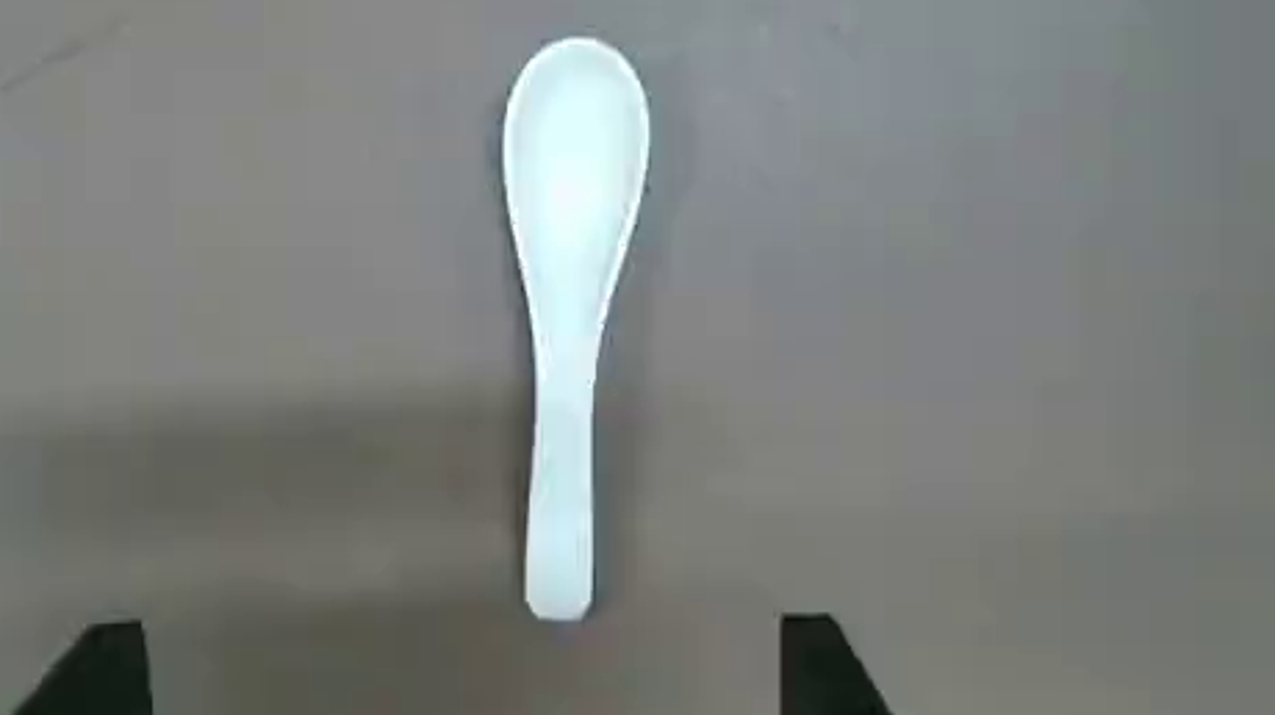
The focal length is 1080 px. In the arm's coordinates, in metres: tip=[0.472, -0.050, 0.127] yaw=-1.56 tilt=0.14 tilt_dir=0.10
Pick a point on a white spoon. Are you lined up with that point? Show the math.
White spoon: pixel (575, 115)
Where the gripper would land: (508, 471)
Gap right in the image ~ 0.018 m
Gap up in the image ~ 0.089 m
Image right, in the arm's axes = (cos(yaw), sin(yaw)) = (cos(-1.56), sin(-1.56)) = (0.011, -1.000)
Image up, in the arm's axes = (-sin(yaw), cos(yaw)) = (1.000, 0.011)
Move = gap right * image right + gap up * image up = 0.018 * (0.011, -1.000) + 0.089 * (1.000, 0.011) = (0.089, -0.017) m
New position = tip + move = (0.472, -0.050) + (0.089, -0.017) = (0.561, -0.067) m
Distance to move = sqrt(0.089**2 + (-0.017)**2) = 0.091 m
Lined up (within 0.02 m)? 0.091 >= 0.02, so no
